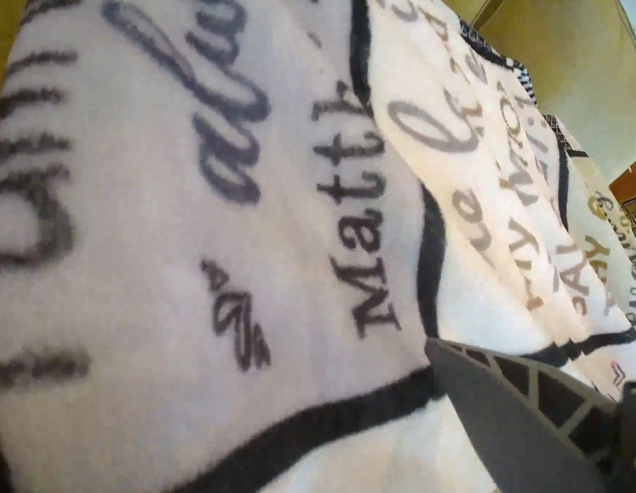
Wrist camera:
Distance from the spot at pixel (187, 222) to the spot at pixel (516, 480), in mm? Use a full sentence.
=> The real-world distance between the spot at pixel (516, 480) and the spot at pixel (187, 222) is approximately 96 mm.
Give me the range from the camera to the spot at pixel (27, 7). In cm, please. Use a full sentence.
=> The camera sees the spot at pixel (27, 7) at a depth of 7 cm.
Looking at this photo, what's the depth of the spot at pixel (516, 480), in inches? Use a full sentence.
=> Along the camera's viewing axis, the spot at pixel (516, 480) is 3 in out.
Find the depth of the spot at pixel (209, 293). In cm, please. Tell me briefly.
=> The depth of the spot at pixel (209, 293) is 8 cm.
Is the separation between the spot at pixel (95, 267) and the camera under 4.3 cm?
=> no
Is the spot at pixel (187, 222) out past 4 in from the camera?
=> no
